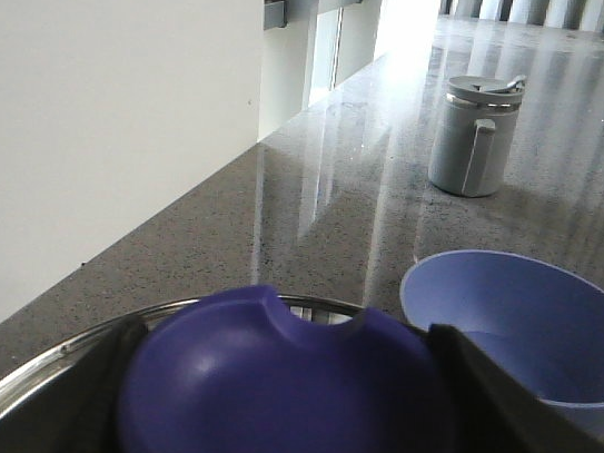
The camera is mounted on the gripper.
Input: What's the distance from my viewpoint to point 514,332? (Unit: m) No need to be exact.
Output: 0.40 m
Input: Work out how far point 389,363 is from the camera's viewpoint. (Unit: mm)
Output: 95 mm
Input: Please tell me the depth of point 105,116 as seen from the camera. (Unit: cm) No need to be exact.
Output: 42 cm
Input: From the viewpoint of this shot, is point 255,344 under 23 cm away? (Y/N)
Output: Y
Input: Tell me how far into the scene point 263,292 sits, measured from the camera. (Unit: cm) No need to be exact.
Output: 10 cm
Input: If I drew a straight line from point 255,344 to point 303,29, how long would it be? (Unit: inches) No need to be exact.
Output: 58 in
